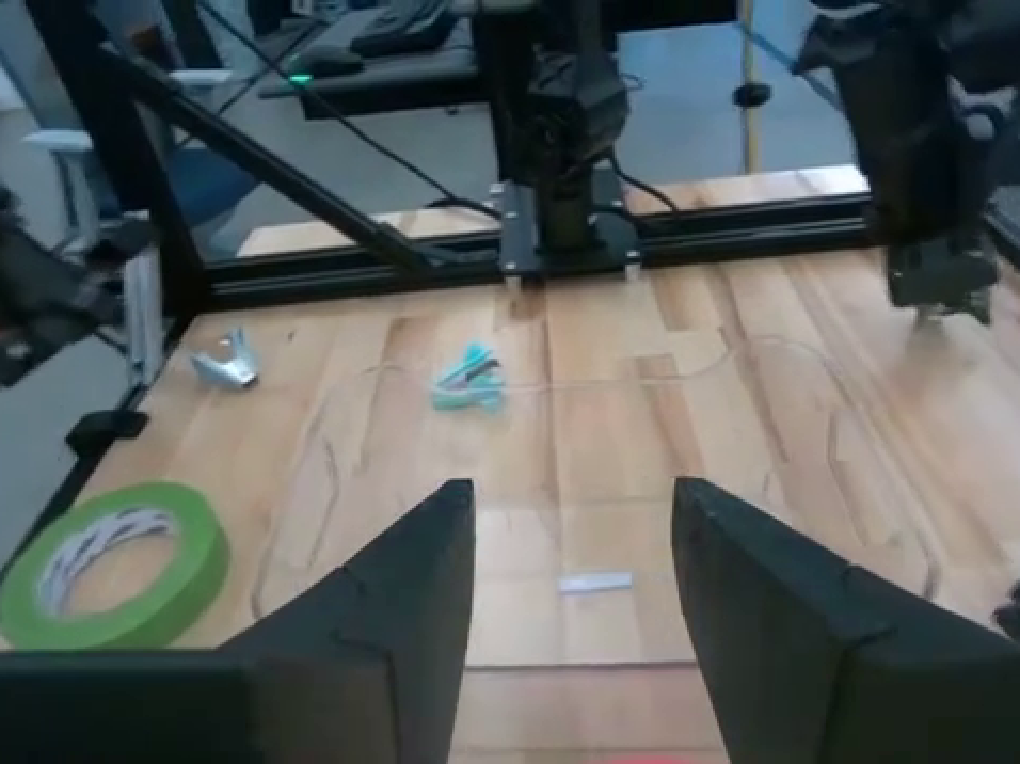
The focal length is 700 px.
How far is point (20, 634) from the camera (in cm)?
36.5
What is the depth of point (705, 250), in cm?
63.2
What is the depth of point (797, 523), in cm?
39.5
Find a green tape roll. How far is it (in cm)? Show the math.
Location: (150, 508)
Edges: (10, 570), (227, 562)
Apparent size = sqrt((227 - 10)^2 + (570 - 562)^2) = 217 px
Real size: about 12.7 cm
Distance = focal length * real size / apparent size = 700 * 12.7 / 217 = 41.0 cm
